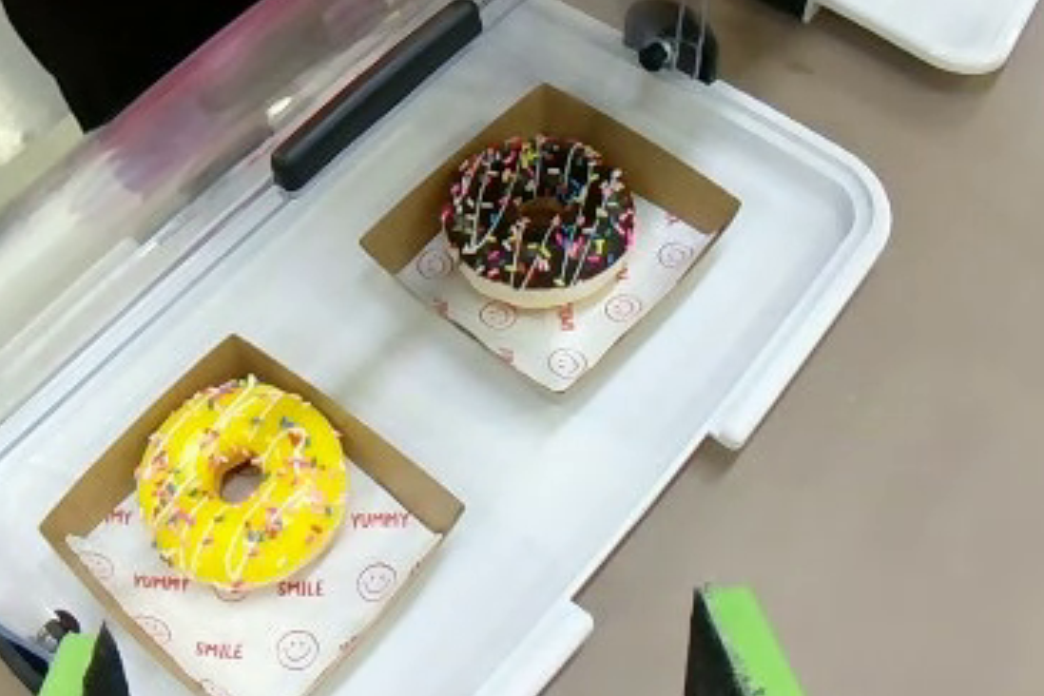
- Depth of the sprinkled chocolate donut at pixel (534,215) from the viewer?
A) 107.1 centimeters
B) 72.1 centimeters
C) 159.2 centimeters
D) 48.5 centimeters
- D
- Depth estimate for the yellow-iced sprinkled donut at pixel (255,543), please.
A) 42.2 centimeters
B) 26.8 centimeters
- A
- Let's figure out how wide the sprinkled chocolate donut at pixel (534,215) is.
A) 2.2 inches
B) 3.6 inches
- B
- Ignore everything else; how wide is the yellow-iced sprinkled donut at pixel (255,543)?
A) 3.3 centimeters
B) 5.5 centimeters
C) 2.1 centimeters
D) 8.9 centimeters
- D
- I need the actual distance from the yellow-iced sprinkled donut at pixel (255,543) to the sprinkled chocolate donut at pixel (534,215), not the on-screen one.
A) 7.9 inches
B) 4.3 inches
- A
